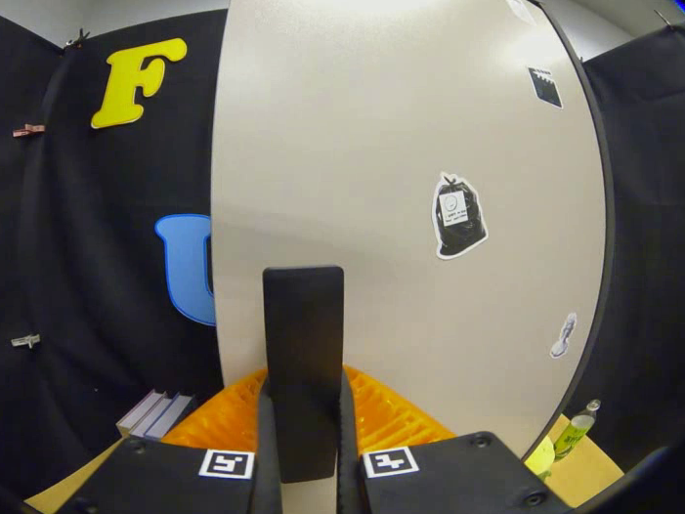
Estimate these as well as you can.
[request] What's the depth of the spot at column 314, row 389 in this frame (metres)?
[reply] The estimated depth of the spot at column 314, row 389 from the camera is 0.122 m.
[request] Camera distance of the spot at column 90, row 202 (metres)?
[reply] In camera coordinates, the spot at column 90, row 202 has a depth of 0.621 m.
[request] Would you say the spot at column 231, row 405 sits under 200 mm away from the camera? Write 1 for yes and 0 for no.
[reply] 1
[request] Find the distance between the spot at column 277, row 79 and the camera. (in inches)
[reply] Seen from the camera, the spot at column 277, row 79 lies at a depth of 6.0 in.
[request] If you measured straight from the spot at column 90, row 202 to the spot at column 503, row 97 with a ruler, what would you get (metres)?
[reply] The spot at column 90, row 202 and the spot at column 503, row 97 are 0.876 m apart.
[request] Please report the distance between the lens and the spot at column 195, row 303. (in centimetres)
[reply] Relative to the camera, the spot at column 195, row 303 sits at a depth of 64.5 cm.
